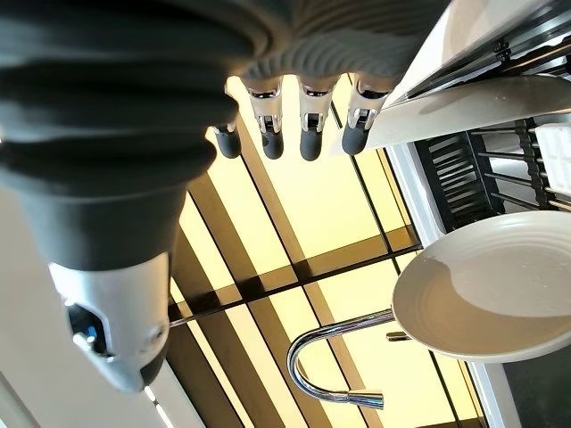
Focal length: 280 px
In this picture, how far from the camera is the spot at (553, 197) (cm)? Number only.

30.1

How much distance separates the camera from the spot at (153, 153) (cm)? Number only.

5.4

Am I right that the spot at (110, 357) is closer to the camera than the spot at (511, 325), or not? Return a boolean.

true

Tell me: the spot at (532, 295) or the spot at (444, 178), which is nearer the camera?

spot at (532, 295)

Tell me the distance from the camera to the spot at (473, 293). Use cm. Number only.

29.4

